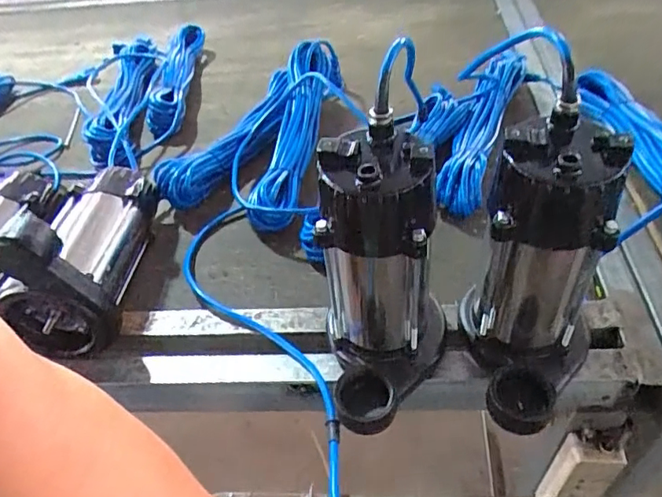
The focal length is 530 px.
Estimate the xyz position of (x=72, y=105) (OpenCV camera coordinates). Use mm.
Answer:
(-489, -270, 998)

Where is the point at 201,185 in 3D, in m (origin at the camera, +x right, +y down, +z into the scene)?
(-0.178, -0.086, 0.724)

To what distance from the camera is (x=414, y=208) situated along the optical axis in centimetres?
38.0

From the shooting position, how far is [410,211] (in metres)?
0.382

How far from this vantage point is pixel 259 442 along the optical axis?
137.7 centimetres

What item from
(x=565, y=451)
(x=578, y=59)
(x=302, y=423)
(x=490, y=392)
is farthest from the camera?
(x=302, y=423)

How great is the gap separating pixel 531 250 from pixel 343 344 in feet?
0.660

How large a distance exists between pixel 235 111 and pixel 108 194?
359 mm

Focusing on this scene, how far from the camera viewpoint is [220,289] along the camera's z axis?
642mm

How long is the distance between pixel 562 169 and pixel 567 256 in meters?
0.079

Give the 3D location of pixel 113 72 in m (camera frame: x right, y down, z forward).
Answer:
(-0.425, -0.344, 1.031)

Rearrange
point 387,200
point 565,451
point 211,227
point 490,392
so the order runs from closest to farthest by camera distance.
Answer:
point 387,200
point 490,392
point 565,451
point 211,227

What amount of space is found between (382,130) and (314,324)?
0.252 m

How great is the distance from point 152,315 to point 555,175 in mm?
452

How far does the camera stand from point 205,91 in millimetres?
1059

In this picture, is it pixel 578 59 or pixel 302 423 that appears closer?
pixel 578 59

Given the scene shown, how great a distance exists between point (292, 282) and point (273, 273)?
0.105 feet

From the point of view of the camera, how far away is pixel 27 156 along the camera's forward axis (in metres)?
0.878

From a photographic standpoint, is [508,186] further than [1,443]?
Yes

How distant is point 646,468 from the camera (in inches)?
23.94

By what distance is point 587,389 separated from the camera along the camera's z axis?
51.4 centimetres

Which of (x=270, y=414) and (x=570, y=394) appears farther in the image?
(x=270, y=414)

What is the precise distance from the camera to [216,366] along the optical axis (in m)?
0.559
